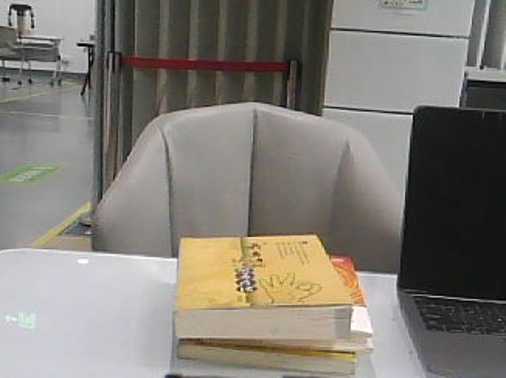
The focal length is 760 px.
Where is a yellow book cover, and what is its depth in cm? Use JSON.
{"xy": [267, 285], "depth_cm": 66.1}
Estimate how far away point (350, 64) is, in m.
3.125
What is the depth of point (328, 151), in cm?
118.2
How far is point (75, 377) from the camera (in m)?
0.614
